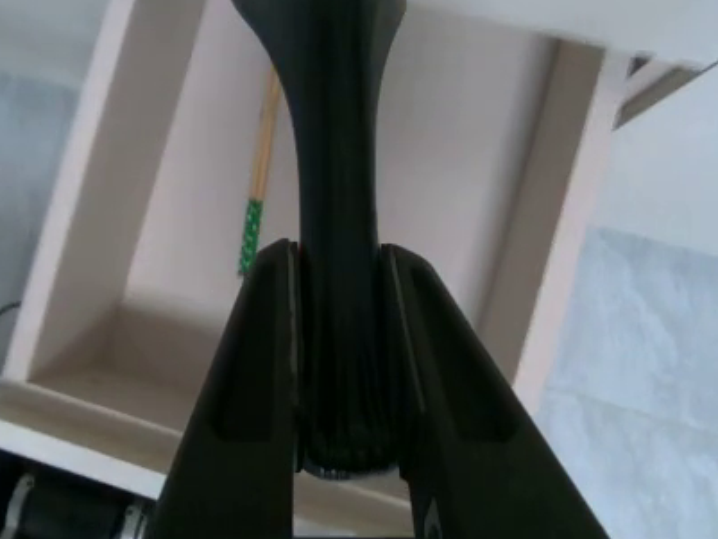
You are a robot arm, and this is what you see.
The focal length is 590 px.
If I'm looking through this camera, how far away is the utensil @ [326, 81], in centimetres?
Somewhere near 13.5 cm.
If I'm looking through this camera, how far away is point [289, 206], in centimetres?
Somewhere near 53.4 cm.
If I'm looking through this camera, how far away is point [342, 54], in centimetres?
Somewhere near 13.7 cm.
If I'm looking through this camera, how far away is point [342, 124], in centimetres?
Somewhere near 13.4 cm.
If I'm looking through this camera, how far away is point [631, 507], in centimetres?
Somewhere near 95.7 cm.
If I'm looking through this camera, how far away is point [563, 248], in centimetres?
Somewhere near 41.9 cm.
